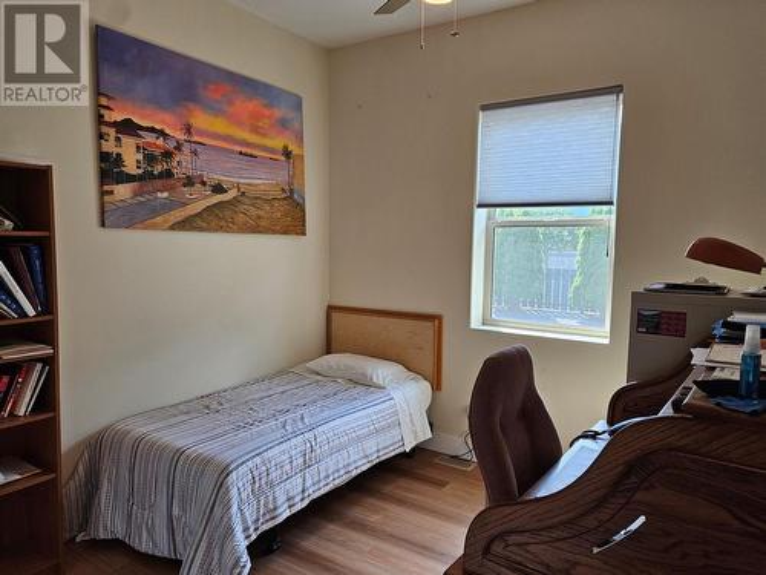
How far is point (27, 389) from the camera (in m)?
2.088
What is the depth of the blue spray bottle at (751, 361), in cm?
85.7
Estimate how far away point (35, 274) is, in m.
2.084
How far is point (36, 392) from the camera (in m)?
2.127
